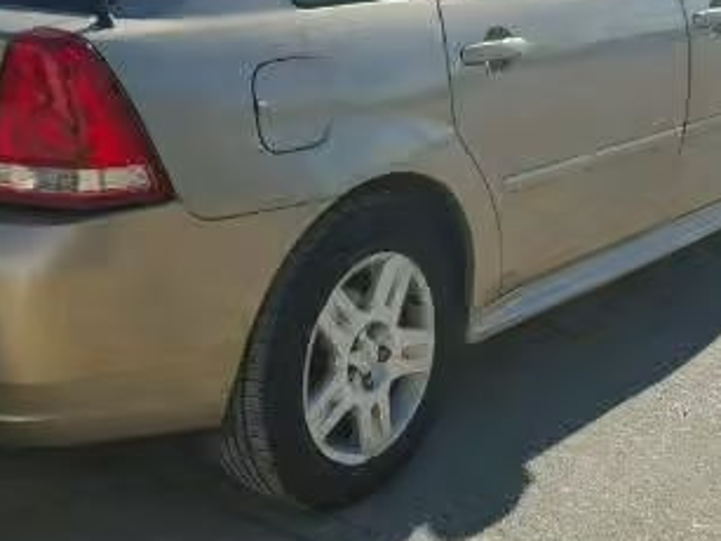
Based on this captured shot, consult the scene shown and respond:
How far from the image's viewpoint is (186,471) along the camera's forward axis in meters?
3.56

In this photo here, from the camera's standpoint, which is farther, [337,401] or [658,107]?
[658,107]

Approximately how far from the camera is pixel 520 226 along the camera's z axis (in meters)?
3.78

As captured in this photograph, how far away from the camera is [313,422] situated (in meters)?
3.30

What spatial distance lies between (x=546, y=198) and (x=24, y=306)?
5.15 feet

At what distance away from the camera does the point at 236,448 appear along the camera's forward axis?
3226mm

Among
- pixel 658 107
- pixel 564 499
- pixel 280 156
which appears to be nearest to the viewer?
pixel 280 156

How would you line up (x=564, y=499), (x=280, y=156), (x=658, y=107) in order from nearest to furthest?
(x=280, y=156) < (x=564, y=499) < (x=658, y=107)

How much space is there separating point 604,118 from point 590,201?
221 mm

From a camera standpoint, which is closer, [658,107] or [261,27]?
[261,27]

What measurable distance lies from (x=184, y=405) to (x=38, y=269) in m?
0.48

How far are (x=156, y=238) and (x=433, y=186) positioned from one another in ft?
2.76

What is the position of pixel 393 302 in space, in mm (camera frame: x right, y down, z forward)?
(73, 71, 3451)

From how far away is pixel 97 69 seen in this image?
2.78m

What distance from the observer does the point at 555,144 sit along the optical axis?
12.5 ft

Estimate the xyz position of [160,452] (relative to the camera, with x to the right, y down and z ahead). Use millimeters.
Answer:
(-478, 435, 3628)

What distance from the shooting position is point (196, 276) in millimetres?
2926

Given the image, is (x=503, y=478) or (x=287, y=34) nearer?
(x=287, y=34)

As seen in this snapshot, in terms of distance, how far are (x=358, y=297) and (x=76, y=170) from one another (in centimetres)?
84

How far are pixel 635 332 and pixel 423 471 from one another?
46.9 inches

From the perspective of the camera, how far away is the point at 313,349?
3296 millimetres

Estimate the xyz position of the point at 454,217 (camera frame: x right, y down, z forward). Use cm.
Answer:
(22, -12, 358)

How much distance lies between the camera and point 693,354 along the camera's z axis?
4.47 metres
